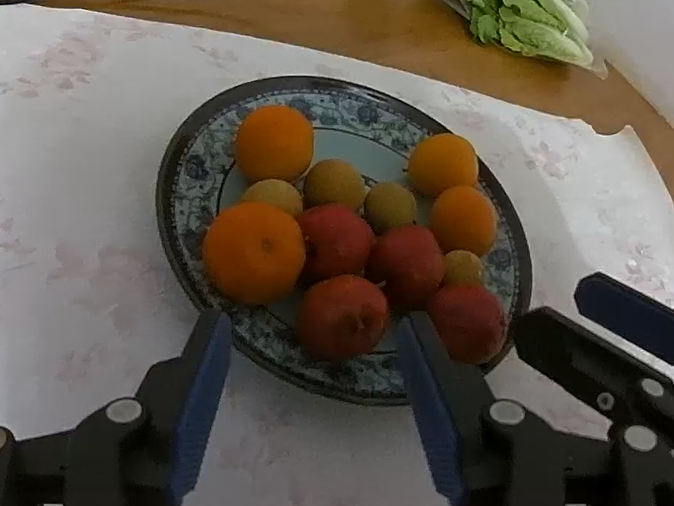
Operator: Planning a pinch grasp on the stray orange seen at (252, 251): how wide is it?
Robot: 3.5 centimeters.
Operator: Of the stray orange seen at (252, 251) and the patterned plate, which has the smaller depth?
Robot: The stray orange.
